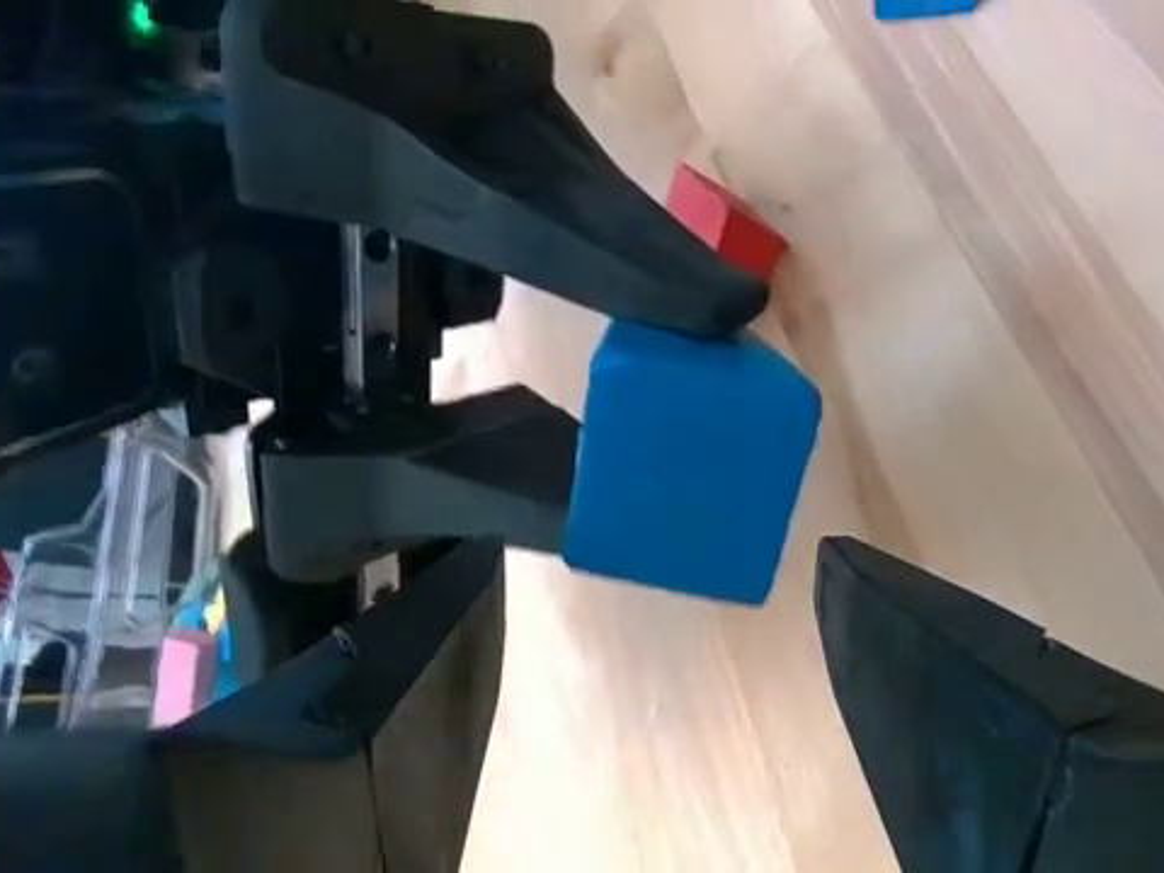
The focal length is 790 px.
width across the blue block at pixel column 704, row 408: 0.027 meters
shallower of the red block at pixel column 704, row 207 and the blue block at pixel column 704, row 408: the blue block
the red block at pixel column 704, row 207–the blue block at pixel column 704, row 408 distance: 0.134 meters
